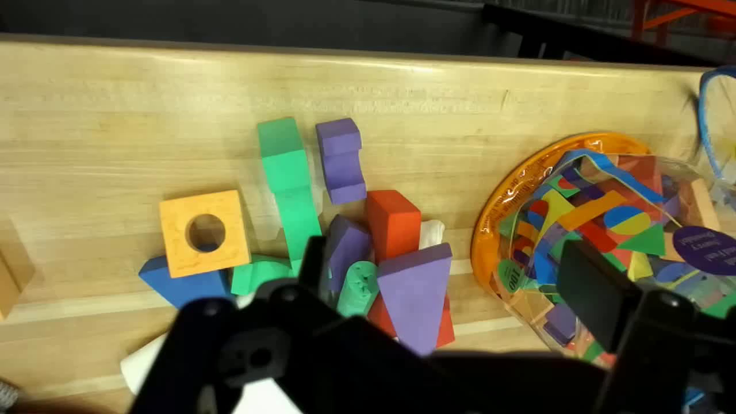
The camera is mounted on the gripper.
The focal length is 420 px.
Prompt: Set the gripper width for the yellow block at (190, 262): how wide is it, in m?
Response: 0.074

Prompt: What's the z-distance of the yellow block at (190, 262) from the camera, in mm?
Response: 404

